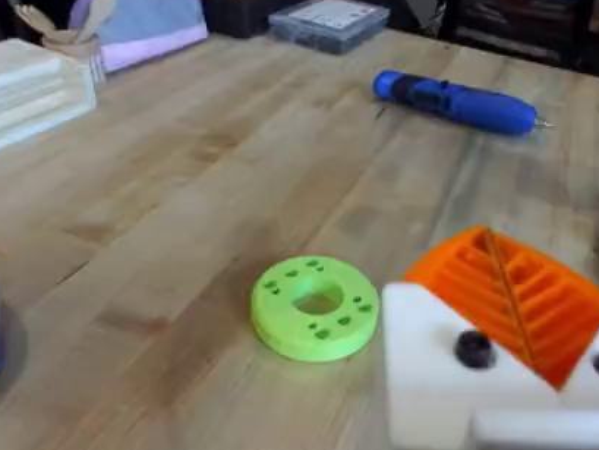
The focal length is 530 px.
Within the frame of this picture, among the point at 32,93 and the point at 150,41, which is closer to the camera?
the point at 32,93

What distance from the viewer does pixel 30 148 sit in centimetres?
56.4

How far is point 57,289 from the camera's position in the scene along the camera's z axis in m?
0.41

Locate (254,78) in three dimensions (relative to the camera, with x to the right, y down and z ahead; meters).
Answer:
(-0.060, -0.200, 0.739)

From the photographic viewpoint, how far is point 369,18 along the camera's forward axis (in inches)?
35.33

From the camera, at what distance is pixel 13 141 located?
571mm

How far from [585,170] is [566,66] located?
110.7cm

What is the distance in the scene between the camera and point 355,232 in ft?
1.55

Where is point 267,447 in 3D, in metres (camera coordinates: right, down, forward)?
(-0.018, 0.127, 0.307)

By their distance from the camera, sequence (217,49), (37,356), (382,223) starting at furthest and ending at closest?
1. (217,49)
2. (382,223)
3. (37,356)

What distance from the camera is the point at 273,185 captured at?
52.8cm

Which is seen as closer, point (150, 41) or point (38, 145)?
point (38, 145)

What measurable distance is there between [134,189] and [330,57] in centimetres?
43.5

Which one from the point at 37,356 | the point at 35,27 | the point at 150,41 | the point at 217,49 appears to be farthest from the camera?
the point at 217,49

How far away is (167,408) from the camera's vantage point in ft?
1.07

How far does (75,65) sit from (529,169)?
0.52 metres

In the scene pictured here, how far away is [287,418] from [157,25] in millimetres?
610

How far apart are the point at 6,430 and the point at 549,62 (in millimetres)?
1641

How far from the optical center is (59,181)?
0.52 metres

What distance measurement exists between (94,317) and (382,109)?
0.44 metres

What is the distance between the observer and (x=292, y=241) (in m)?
0.46

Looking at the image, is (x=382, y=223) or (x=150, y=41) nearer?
(x=382, y=223)

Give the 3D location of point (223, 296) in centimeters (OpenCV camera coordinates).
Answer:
(-5.5, 5.3, 40.3)
